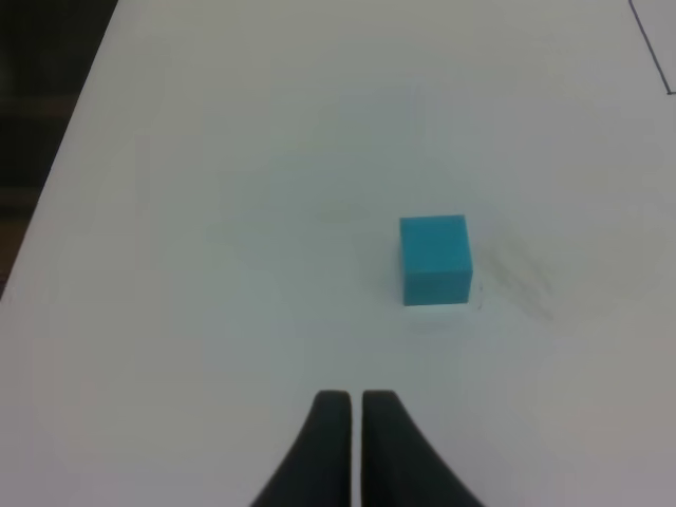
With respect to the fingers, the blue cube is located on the right.
